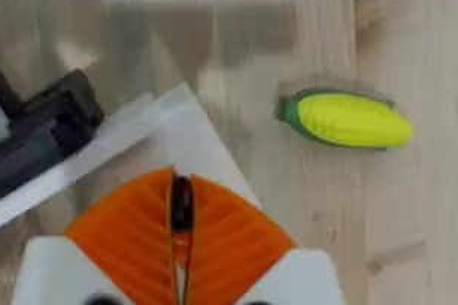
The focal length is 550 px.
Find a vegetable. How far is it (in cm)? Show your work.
Pixel: (349, 121)
Edges: (275, 109), (412, 127)
Span in the image = sqrt((412 - 275)^2 + (127 - 109)^2) = 138 px
Real span: about 9.1 cm
Depth = focal length * real span / span in the image = 550 * 9.1 / 138 = 36.3 cm
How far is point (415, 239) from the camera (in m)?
0.412
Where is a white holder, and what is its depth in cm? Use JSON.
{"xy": [146, 133], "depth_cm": 18.5}
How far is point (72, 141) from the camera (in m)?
0.182
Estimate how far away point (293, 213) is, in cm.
40.0
